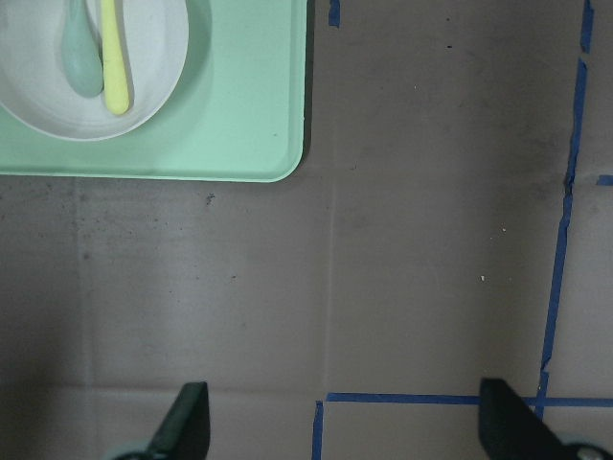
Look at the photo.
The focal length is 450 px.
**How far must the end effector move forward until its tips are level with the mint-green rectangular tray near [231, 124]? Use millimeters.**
281

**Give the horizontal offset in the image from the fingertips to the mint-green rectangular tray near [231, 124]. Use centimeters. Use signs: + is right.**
-8.6

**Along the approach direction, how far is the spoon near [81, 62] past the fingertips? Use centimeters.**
27.3

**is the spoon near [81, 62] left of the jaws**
Yes

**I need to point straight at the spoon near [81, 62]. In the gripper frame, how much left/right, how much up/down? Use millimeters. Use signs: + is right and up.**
(-223, 184)

